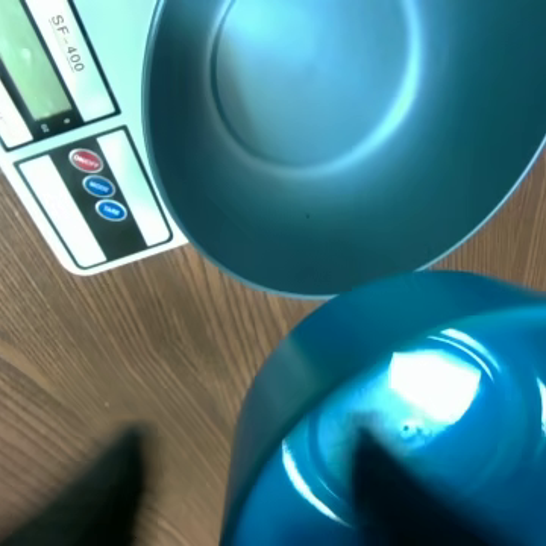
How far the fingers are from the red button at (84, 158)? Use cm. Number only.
18.5
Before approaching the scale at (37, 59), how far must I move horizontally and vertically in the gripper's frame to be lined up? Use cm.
left: 9.2; up: 6.2
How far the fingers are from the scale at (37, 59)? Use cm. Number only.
19.0
